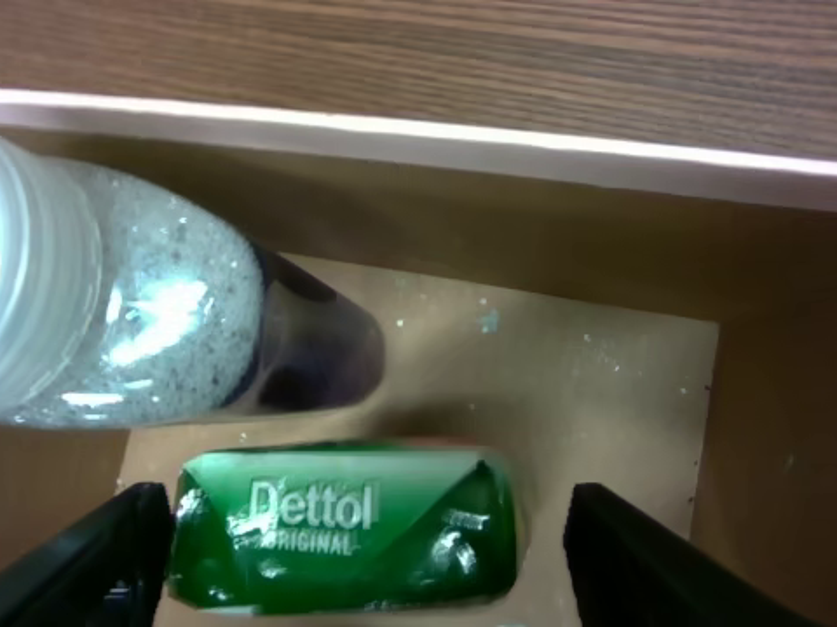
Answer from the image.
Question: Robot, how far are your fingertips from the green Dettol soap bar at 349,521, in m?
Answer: 0.008 m.

